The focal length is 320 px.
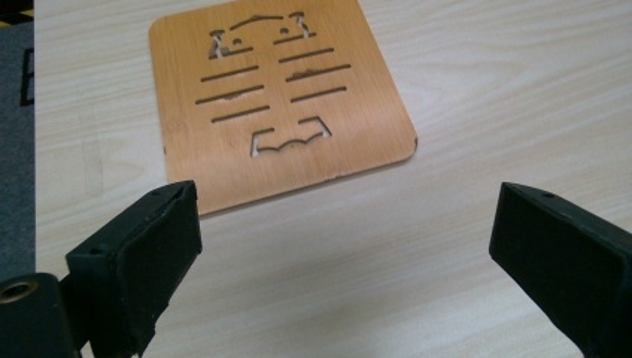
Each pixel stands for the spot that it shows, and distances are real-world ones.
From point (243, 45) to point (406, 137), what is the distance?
0.393ft

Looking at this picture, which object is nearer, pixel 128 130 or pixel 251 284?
pixel 251 284

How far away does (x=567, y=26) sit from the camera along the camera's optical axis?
0.218m

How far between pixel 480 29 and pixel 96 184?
258mm

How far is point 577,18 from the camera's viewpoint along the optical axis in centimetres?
22.0

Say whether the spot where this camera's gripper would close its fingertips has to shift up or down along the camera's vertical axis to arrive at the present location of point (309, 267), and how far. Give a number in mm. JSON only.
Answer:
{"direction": "down", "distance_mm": 38}

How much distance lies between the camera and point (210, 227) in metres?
0.171

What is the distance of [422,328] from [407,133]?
0.105 metres

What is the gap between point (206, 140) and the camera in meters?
0.187

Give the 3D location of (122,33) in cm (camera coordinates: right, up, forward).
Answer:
(-12.9, 9.7, 21.4)

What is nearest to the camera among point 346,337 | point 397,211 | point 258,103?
point 346,337

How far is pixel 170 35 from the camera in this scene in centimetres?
21.3

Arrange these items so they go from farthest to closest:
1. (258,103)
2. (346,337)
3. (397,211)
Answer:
(258,103), (397,211), (346,337)

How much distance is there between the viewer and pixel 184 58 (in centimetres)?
20.6

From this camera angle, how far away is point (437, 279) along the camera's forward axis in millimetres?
163

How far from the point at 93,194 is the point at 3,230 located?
65.4 centimetres

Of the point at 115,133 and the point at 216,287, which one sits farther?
the point at 115,133

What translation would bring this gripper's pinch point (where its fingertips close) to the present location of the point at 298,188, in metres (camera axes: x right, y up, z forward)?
(-0.019, 0.002, 0.065)

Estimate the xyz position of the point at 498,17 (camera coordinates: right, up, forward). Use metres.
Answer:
(0.125, 0.111, 0.220)

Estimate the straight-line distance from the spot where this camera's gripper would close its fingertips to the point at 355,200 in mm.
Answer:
64

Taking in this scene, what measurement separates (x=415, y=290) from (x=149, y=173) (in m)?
0.155

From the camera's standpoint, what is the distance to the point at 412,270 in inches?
6.50

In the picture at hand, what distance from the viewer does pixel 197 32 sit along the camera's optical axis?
213 millimetres

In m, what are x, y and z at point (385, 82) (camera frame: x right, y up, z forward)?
(0.043, 0.060, 0.201)

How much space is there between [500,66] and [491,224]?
0.105 metres

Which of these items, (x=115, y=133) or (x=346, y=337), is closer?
(x=346, y=337)

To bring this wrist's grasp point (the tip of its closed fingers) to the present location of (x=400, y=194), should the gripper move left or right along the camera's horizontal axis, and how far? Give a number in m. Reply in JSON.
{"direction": "right", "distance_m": 0.037}
